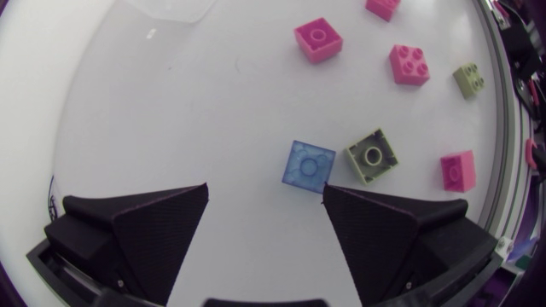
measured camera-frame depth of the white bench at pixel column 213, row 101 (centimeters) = 18.4
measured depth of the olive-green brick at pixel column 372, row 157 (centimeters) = 12.7
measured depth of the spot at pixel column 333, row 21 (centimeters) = 16.5
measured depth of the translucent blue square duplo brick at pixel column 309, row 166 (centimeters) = 13.1
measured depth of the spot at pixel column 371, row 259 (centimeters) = 5.4
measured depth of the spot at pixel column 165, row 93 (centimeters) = 20.4
